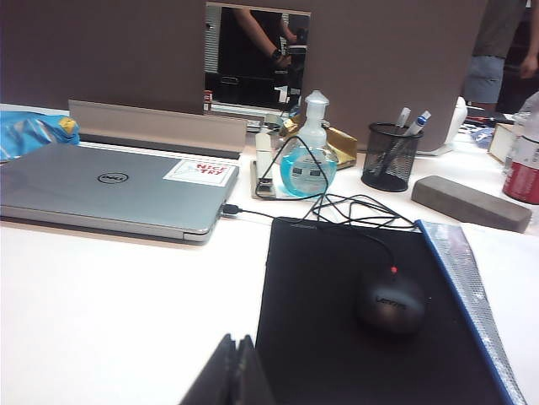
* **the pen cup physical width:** 8.0 centimeters
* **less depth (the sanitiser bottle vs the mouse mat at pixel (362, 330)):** the mouse mat
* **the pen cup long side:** 11.6 centimeters
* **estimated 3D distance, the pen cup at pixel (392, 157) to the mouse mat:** 38.6 centimeters
